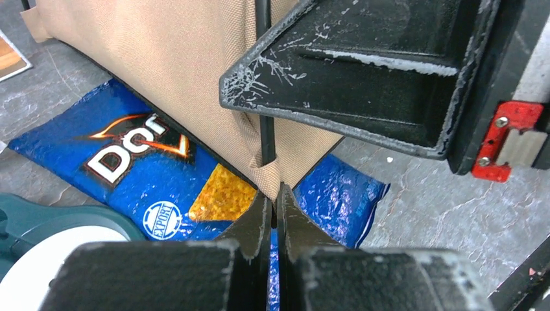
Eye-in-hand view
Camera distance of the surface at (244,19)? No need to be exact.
11 cm from the camera.
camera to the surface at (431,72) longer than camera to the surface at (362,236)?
no
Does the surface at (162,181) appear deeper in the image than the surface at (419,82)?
yes
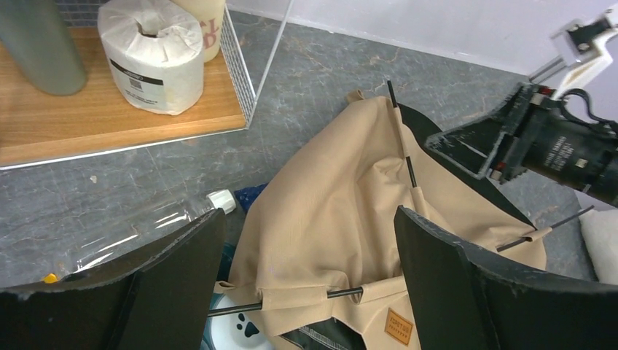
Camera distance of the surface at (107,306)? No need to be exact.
6 cm from the camera.
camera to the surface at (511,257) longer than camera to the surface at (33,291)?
yes
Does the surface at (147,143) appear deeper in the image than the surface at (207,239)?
yes
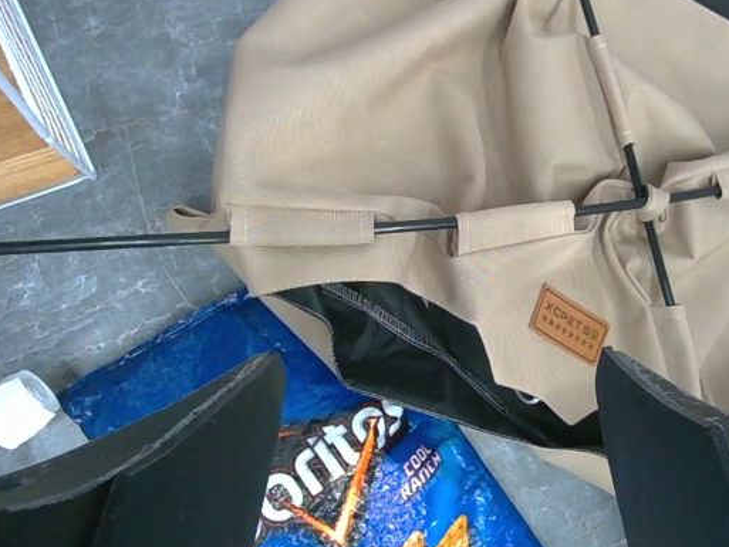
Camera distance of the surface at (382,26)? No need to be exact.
39 cm from the camera.
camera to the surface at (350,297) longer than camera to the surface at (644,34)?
no
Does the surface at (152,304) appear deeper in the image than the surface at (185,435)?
yes
